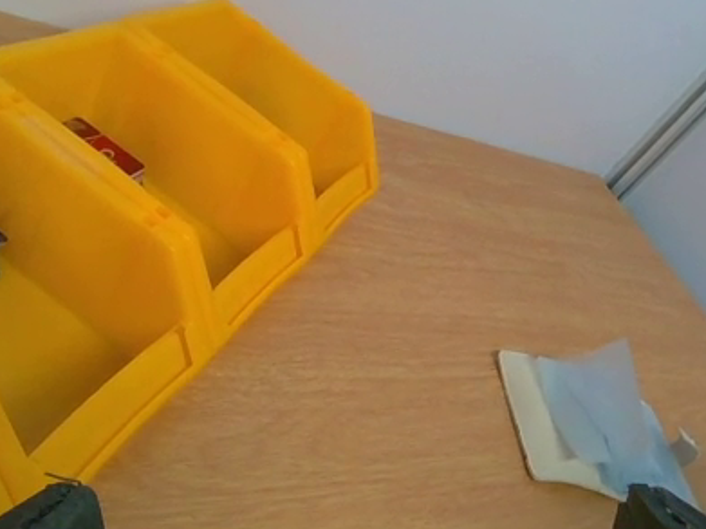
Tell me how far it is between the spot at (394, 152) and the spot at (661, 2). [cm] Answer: 32.8 cm
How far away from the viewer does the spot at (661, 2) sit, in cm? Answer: 72.4 cm
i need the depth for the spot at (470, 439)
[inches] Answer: 17.5 in
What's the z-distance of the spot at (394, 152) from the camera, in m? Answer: 0.666 m
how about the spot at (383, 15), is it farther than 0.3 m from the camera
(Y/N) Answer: Y
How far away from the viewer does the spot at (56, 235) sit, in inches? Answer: 13.3 in
